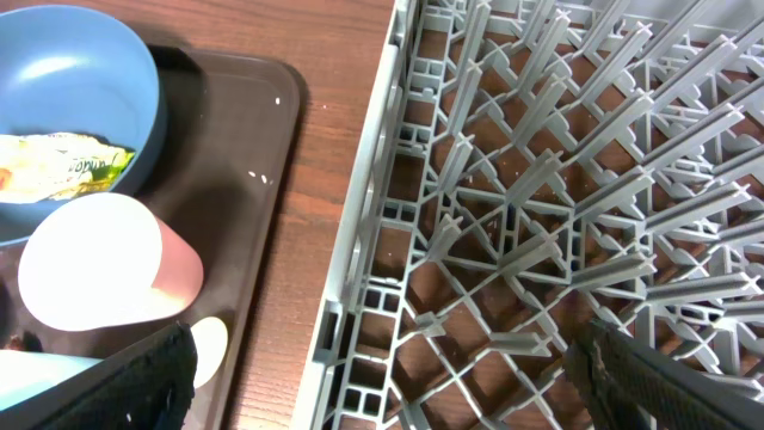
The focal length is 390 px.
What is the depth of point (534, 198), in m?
0.303
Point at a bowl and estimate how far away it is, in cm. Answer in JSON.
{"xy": [80, 87], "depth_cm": 34.1}
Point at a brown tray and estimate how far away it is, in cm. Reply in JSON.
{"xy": [229, 127], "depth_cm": 33.4}
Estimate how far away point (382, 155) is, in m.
0.259
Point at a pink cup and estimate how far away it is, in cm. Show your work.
Pixel: (112, 272)
Edges: (98, 193), (117, 324)
Size in the image = √((117 - 98)² + (324 - 193)²) = 132 px
Physical size ≈ 7.6 cm
Distance = focal length · physical size / size in the image = 390 · 7.6 / 132 = 22.5 cm
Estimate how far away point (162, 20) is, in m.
0.371
